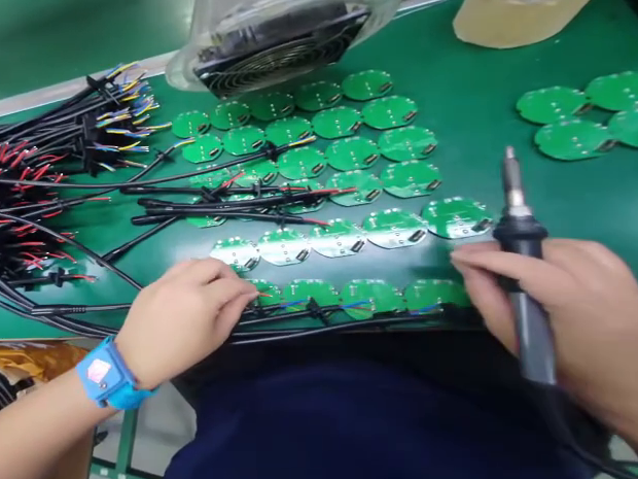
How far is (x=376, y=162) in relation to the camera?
0.317 metres

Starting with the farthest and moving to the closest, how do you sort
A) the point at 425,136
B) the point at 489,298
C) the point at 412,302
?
the point at 425,136, the point at 412,302, the point at 489,298

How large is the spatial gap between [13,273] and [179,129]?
27.6cm

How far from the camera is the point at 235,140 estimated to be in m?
0.318

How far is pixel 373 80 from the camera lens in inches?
13.14

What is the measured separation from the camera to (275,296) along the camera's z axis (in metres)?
0.287

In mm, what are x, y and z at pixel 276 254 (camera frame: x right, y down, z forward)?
(-37, 18, 295)

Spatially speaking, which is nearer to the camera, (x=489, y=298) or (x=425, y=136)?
(x=489, y=298)

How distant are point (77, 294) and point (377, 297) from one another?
29.3cm

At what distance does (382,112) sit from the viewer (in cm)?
32.8

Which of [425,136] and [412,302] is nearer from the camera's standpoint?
[412,302]

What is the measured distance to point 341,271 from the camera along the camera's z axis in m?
0.296

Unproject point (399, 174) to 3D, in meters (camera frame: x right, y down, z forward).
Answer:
(0.064, -0.075, 0.316)

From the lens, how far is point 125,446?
2.707 ft

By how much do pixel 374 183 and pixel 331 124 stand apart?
86 mm

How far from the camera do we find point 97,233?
0.298m

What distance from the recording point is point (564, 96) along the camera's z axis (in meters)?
0.332

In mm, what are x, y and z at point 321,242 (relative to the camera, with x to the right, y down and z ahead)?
(0, 4, 299)

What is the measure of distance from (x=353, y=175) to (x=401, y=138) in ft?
0.199

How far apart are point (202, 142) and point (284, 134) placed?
0.085m

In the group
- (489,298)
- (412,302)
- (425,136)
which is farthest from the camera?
(425,136)

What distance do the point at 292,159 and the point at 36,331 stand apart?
0.498m
